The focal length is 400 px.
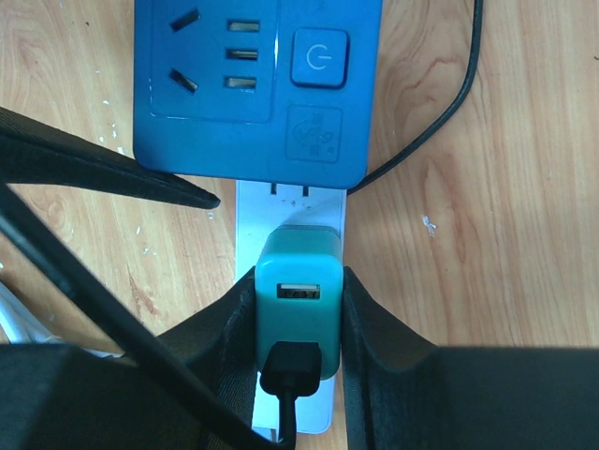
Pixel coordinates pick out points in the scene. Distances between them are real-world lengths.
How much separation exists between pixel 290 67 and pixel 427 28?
10.5 cm

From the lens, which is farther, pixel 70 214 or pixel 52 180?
pixel 70 214

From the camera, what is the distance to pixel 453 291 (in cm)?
18.2

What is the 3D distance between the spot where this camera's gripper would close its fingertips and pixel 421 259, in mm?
64

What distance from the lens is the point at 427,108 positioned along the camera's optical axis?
172 mm

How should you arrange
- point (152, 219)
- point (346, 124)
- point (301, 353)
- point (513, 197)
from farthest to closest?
point (152, 219) > point (513, 197) > point (301, 353) > point (346, 124)

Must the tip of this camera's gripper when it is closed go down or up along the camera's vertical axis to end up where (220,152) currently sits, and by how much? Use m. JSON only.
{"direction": "up", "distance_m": 0.036}

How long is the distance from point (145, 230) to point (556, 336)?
202 millimetres

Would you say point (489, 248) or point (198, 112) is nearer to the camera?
point (198, 112)

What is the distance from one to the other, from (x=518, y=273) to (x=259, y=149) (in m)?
0.139

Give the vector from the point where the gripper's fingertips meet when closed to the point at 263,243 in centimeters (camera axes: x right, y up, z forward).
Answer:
(-1.5, 1.2, 0.6)

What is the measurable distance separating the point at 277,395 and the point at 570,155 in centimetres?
15.2

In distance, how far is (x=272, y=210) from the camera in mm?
150

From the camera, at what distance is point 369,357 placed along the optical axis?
2.80 inches

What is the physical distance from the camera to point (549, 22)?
0.157 m

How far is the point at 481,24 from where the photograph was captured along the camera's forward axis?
16.2 centimetres

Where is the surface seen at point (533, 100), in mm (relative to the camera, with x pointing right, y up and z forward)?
(98, 52, 163)

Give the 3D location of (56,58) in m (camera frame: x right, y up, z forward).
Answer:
(-0.120, 0.082, 0.203)

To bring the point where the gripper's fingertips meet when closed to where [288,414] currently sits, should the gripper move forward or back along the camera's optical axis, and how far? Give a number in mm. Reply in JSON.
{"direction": "back", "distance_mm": 47}

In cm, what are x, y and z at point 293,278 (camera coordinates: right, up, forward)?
(-0.2, -1.5, 11.5)

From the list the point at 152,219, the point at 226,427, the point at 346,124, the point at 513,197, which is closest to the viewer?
the point at 226,427

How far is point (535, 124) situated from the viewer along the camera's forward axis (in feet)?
0.539

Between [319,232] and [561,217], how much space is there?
11.1cm

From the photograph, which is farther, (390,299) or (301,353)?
(390,299)

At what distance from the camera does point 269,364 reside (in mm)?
110

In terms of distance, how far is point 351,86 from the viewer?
3.58 inches

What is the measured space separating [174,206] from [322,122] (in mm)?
129
